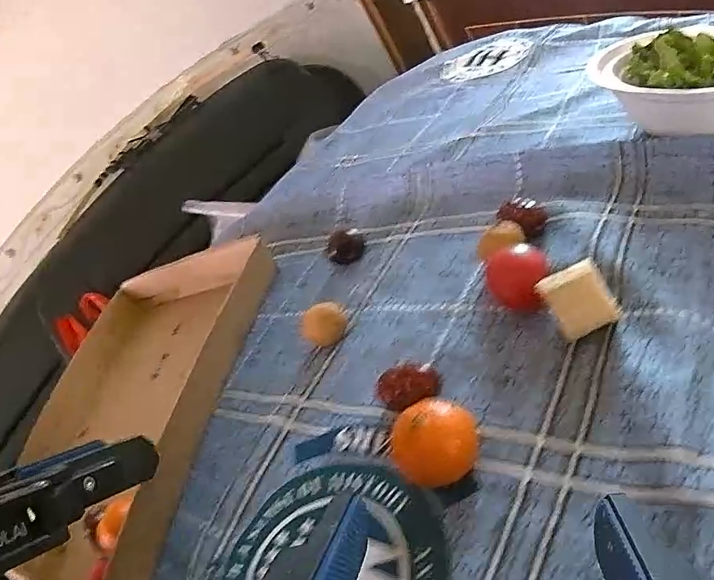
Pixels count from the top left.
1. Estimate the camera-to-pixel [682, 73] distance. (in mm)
234mm
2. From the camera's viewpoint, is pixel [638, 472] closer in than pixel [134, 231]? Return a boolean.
True
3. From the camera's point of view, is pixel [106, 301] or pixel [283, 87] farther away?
Pixel [283, 87]
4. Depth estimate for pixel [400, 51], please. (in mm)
1427mm
